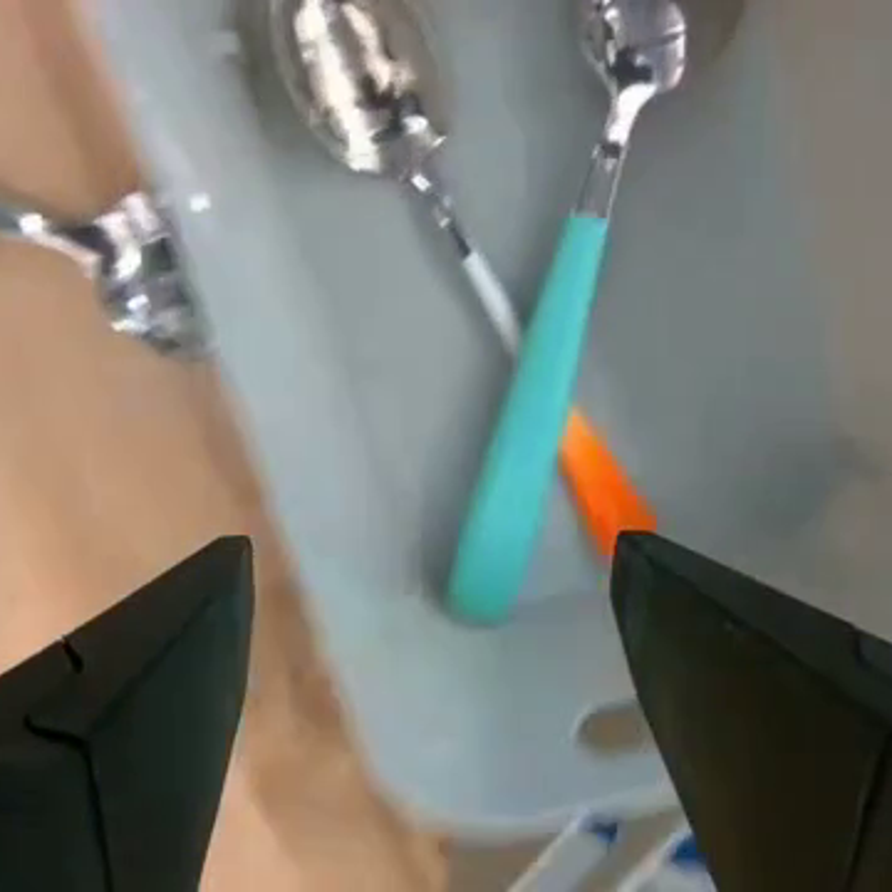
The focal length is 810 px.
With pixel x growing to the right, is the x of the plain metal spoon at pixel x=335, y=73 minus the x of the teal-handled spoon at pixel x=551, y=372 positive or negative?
negative
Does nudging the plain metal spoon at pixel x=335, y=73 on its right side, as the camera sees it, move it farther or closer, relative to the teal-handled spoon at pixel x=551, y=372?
farther
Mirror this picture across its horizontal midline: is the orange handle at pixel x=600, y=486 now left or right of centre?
right
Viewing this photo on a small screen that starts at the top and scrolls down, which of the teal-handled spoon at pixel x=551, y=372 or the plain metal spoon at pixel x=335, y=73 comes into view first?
the plain metal spoon
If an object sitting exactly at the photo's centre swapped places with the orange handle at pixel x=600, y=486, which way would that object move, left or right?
right
